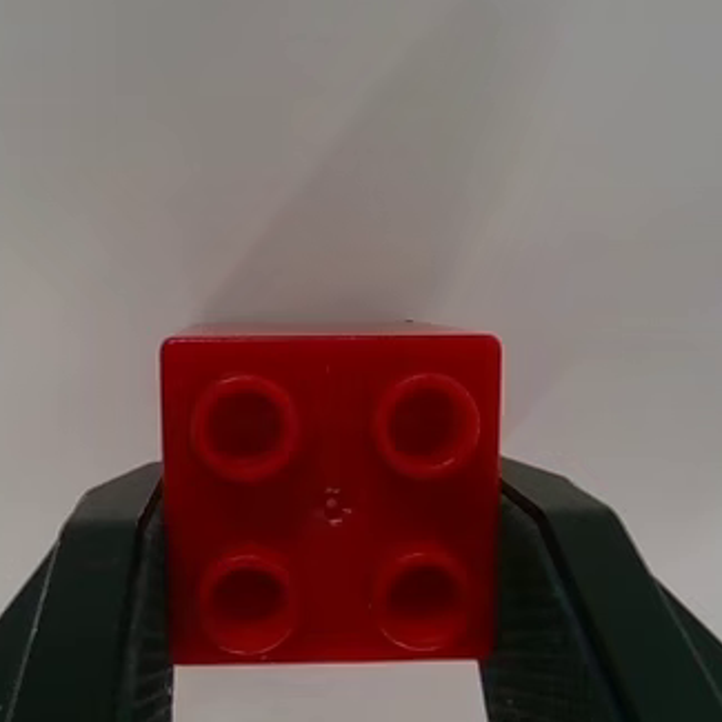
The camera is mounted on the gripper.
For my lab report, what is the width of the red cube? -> 0.031 metres
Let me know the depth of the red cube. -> 0.082 metres
